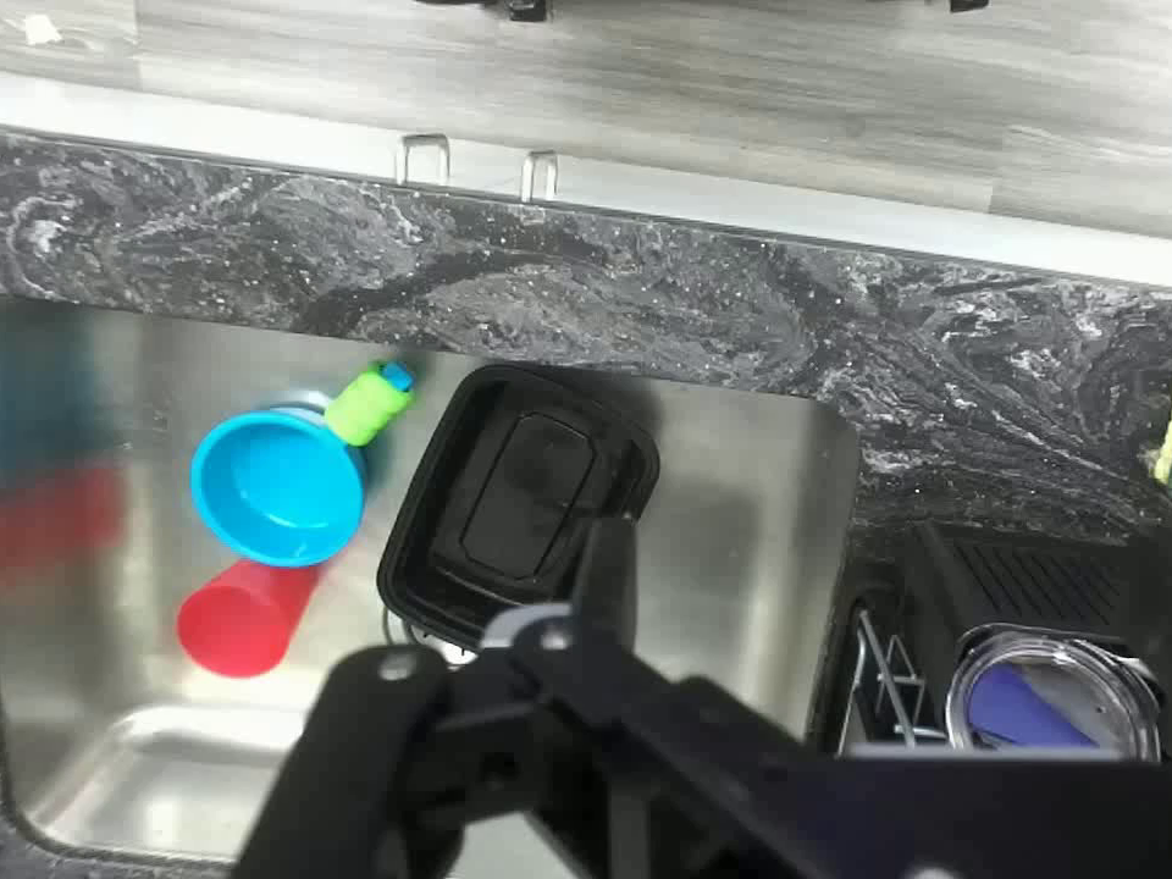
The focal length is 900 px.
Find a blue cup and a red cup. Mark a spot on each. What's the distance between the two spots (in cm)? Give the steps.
Blue cup: pixel (281, 490), depth ~ 66.6 cm
Red cup: pixel (232, 629), depth ~ 63.4 cm
Gap in the image plane ~ 9.8 cm
Depth gap = 66.6 - 63.4 = 3.2 cm
Distance = sqrt(gap in the image plane**2 + depth gap**2) = sqrt(9.8**2 + 3.2**2) = 10.3 cm
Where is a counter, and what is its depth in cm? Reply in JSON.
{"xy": [720, 300], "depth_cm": 49.0}
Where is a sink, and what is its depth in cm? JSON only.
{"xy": [736, 548], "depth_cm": 70.1}
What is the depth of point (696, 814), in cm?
8.9
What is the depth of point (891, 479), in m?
0.529
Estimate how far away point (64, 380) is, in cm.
59.8
